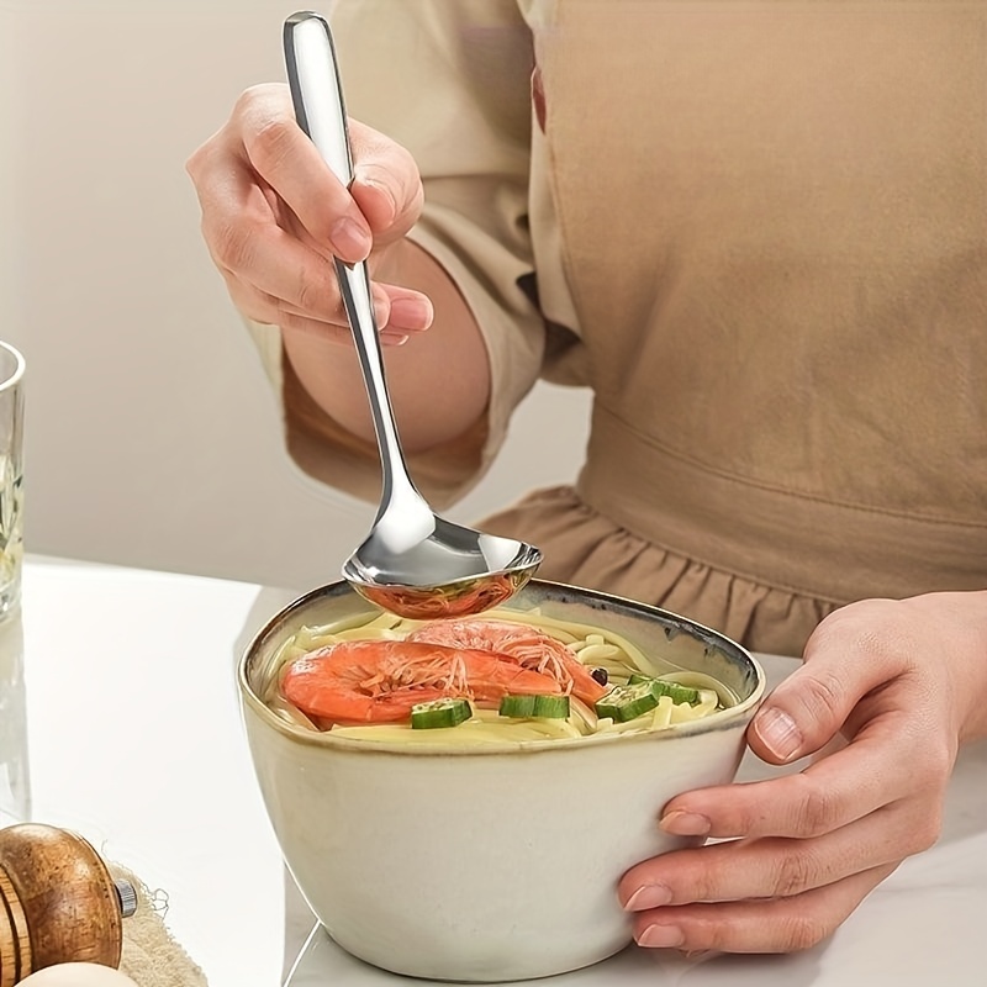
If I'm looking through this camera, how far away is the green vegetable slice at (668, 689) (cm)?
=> 71.0 cm
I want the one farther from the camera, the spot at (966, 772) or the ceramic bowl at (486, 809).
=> The spot at (966, 772)
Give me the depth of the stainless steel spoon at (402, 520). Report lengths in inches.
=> 30.6 in
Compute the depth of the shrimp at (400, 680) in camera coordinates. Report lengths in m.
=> 0.705 m
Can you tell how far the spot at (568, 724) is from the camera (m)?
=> 0.688 m
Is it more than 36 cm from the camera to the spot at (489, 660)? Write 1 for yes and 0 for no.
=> 1
